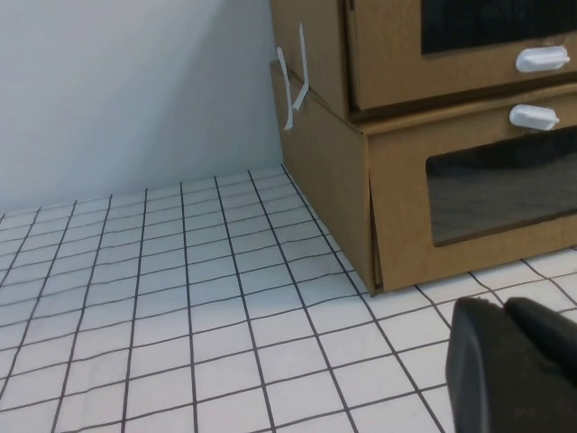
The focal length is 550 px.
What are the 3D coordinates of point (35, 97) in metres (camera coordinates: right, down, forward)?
(-0.333, -0.163, 0.724)

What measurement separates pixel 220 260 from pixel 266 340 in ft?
0.499

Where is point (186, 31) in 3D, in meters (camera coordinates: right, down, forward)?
(-0.134, -0.246, 0.712)

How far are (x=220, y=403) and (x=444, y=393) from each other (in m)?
0.152

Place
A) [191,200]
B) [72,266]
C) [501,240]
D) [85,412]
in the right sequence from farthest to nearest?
[191,200]
[72,266]
[501,240]
[85,412]

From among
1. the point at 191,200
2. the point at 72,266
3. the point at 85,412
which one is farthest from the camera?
the point at 191,200

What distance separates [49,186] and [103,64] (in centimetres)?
19.2

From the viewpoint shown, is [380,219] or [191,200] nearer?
[380,219]

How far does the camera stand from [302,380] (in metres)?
0.392

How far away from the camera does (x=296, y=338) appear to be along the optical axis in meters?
0.435

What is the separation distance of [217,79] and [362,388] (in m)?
0.500

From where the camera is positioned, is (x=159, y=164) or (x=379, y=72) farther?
(x=159, y=164)

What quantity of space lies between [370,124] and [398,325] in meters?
0.158

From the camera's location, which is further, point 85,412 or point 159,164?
point 159,164

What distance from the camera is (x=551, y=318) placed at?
10.2 cm

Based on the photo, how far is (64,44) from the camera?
69.9cm

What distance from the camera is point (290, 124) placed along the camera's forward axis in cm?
65.9

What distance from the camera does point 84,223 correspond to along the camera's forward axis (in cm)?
71.5

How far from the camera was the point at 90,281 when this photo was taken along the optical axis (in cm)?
57.3

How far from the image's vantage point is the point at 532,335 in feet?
0.316

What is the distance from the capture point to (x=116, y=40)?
0.705m

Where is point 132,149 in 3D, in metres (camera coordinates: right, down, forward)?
(-0.220, -0.102, 0.770)

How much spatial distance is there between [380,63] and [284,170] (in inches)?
15.31
